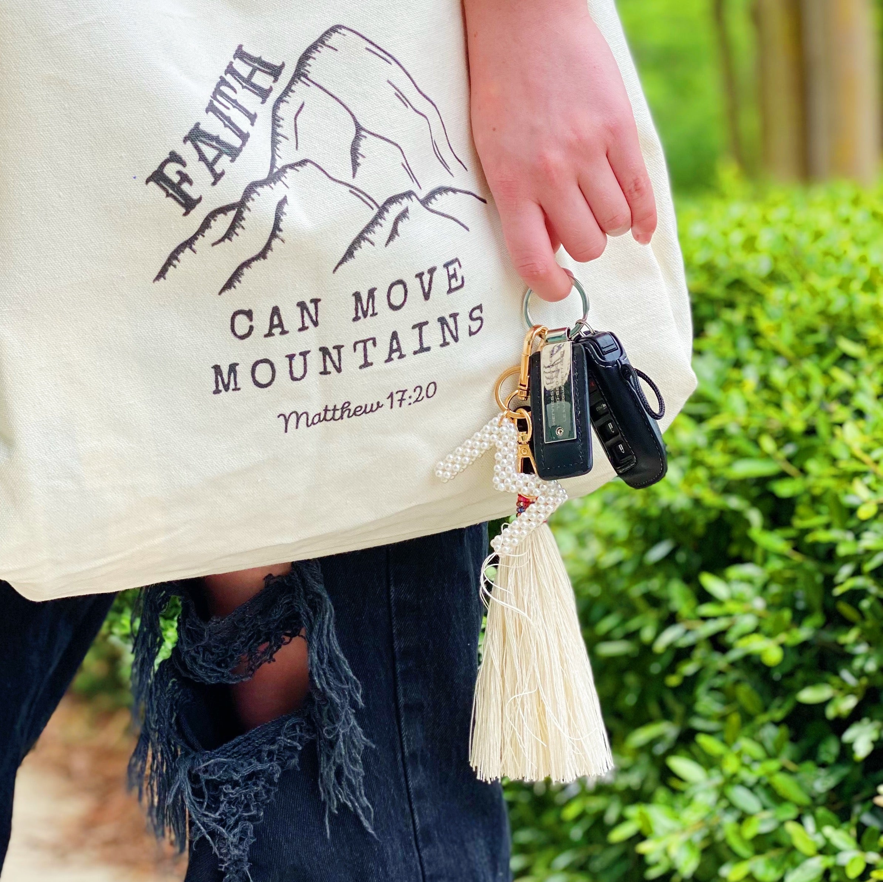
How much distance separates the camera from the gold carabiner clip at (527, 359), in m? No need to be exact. 0.68m
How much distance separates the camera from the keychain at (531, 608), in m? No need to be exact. 0.72m
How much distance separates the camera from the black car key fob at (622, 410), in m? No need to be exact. 0.68m
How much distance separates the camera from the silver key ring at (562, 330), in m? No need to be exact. 0.68m
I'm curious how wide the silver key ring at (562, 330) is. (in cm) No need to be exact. 3cm
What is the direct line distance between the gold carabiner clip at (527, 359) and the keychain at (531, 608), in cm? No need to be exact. 13cm
